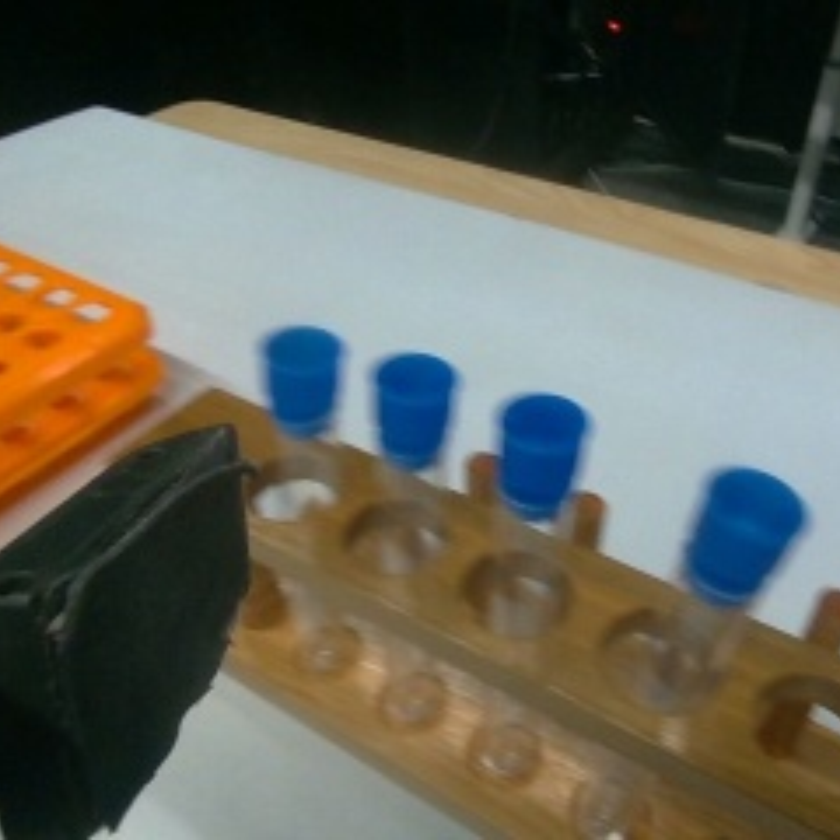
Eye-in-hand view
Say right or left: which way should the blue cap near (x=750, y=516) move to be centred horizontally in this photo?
left
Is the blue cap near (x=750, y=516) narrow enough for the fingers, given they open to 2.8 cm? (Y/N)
Y
